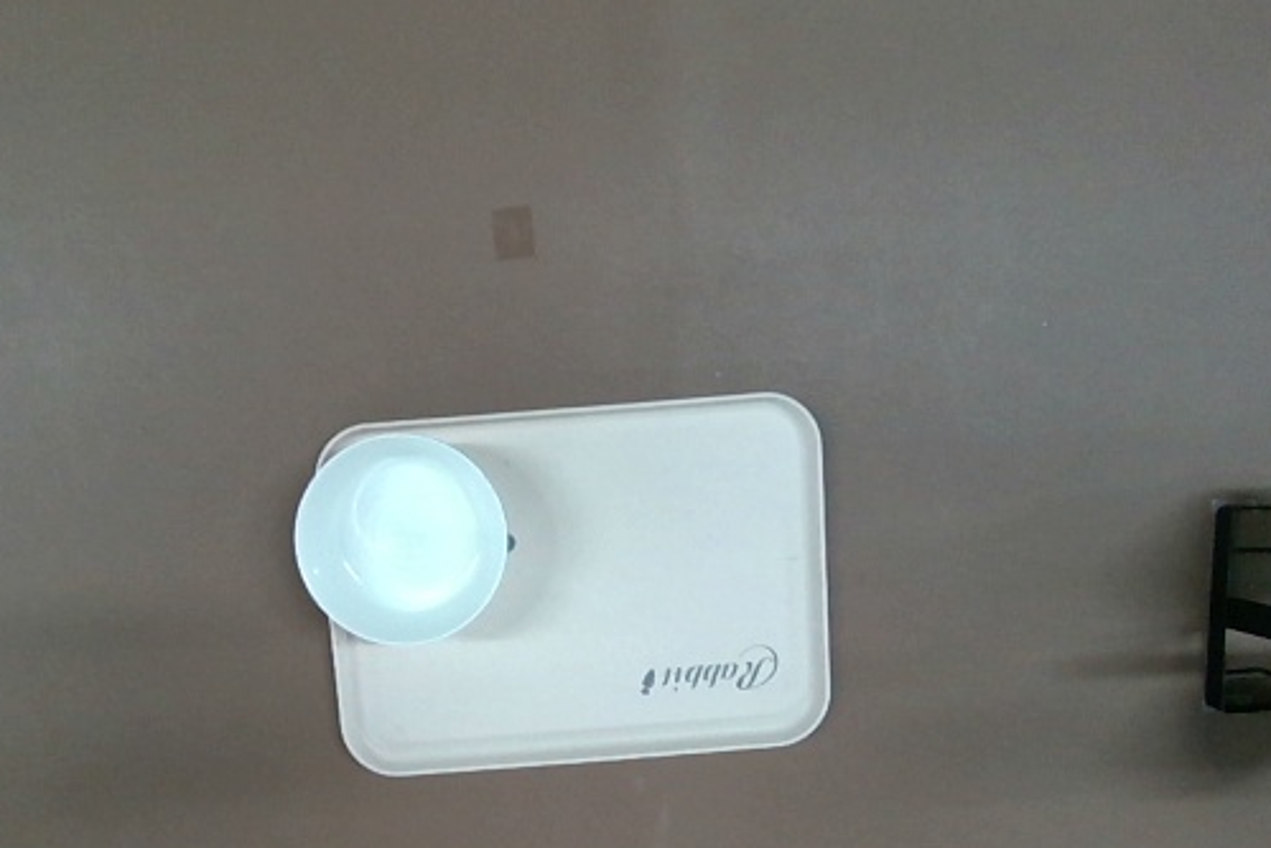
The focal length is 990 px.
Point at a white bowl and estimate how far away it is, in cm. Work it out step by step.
Position in the image: (398, 525)
Opposite edges: (296, 538), (505, 538)
Apparent size = 505 - 296 = 209 px
Actual size ≈ 11.8 cm
Depth = focal length × actual size / apparent size = 990 × 11.8 / 209 = 55.9 cm
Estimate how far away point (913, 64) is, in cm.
57.1
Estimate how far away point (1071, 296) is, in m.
0.59
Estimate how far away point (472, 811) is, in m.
0.63
